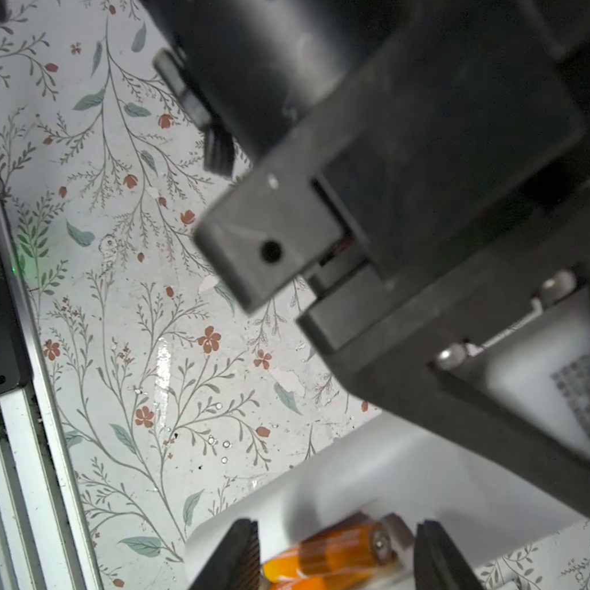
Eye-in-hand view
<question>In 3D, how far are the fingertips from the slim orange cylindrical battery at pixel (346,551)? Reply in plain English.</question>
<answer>The distance from the fingertips to the slim orange cylindrical battery at pixel (346,551) is 8 mm.</answer>
